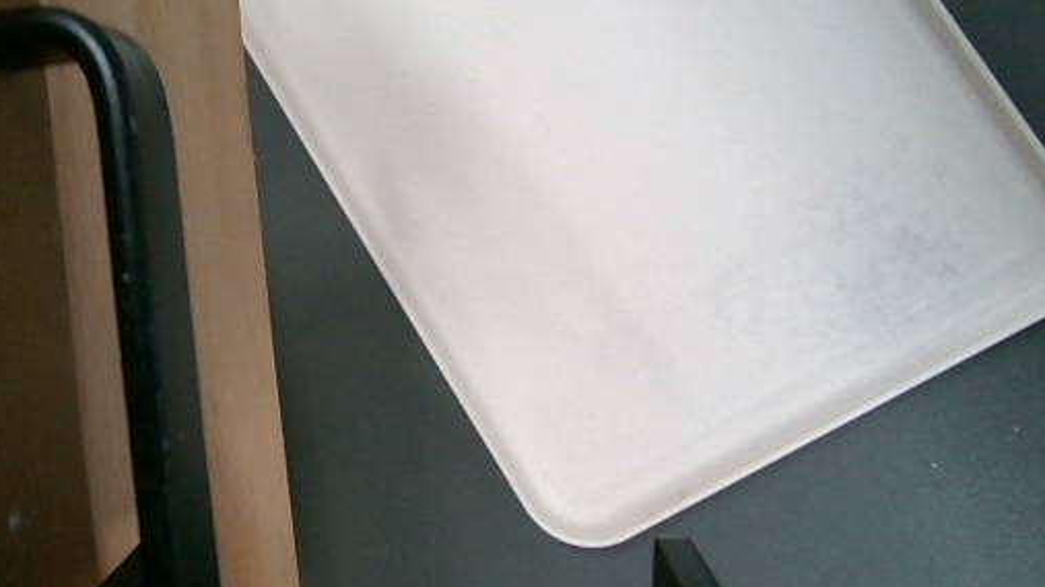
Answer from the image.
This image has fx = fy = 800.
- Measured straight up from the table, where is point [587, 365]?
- Its height is 0.0 centimetres.
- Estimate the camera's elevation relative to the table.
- The camera is at 38.0 centimetres.
